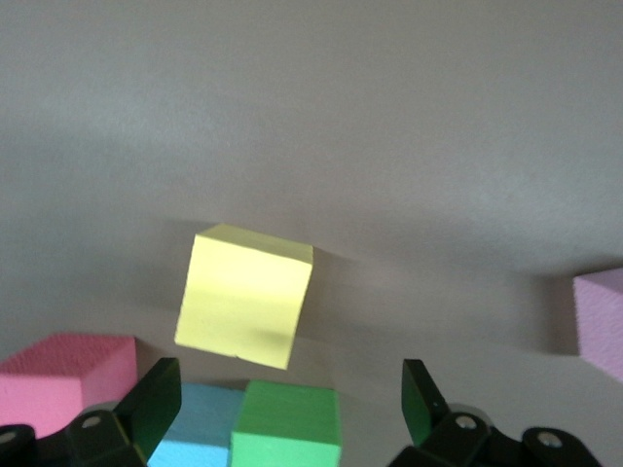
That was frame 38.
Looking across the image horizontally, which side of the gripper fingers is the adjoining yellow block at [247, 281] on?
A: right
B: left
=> B
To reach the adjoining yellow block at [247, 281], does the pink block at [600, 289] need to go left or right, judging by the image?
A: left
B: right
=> A
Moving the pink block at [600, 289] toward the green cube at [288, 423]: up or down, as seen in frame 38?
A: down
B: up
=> A
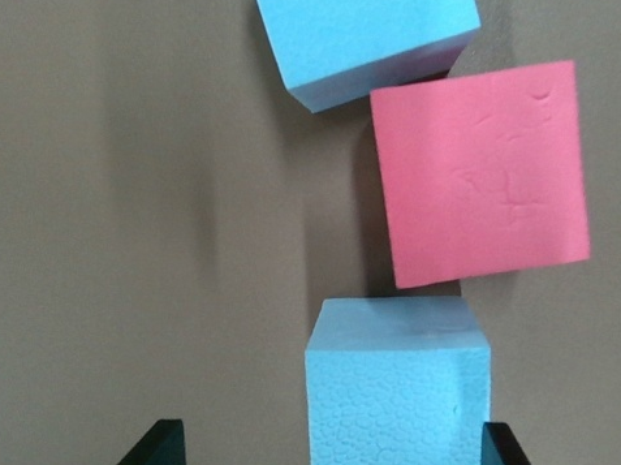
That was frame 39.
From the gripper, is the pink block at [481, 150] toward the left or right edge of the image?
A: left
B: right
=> B
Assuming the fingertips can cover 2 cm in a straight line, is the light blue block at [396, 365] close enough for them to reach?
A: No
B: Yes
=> A
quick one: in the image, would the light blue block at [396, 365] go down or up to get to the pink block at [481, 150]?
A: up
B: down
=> A
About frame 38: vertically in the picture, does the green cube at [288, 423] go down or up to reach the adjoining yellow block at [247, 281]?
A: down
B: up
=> B
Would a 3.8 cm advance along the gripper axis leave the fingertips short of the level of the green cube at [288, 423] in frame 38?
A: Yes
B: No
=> A
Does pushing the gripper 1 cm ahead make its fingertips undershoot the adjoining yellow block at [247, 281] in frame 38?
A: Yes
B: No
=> A
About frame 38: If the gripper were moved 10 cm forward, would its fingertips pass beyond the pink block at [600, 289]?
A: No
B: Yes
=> B
